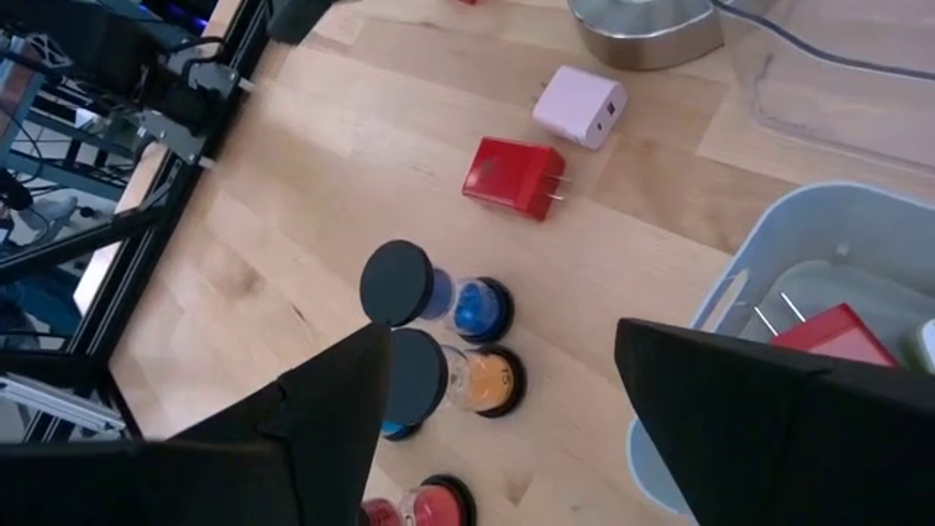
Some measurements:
<question>Should the gripper go up or down in the onboard camera view so it's aimed squarely at the pink charger at [582, 101]?
[A] up [B] down</question>
<answer>A</answer>
<question>Should the gripper go up or down in the onboard camera view so it's aimed squarely at the orange-sand timer at [469, 377]?
[A] up [B] down</question>
<answer>B</answer>
<question>How far to go forward till I'm level with the pink charger at [582, 101]?
[A] 308 millimeters [B] 218 millimeters</question>
<answer>B</answer>
<question>How far across, left or right, is the red block at [517, 168] from the jaws?
[A] left: 23 millimeters [B] right: 23 millimeters</question>
<answer>B</answer>
<question>Quick check: fingertips to the orange-sand timer at [469, 377], along the approach axis, how far?
[A] 60 millimeters [B] 128 millimeters</question>
<answer>B</answer>
<question>How far must the arm move sideways so the gripper is aligned with the pink charger at [582, 101]?
[A] right: 62 millimeters [B] left: 62 millimeters</question>
<answer>A</answer>
<question>How far is the red block at [517, 168] from where the picture was taken?
[A] 489 millimeters [B] 310 millimeters</question>
<answer>B</answer>
<question>what's the side-to-side gap from the fingers to the orange-sand timer at [469, 377]
Answer in millimeters.</question>
<answer>left: 9 millimeters</answer>
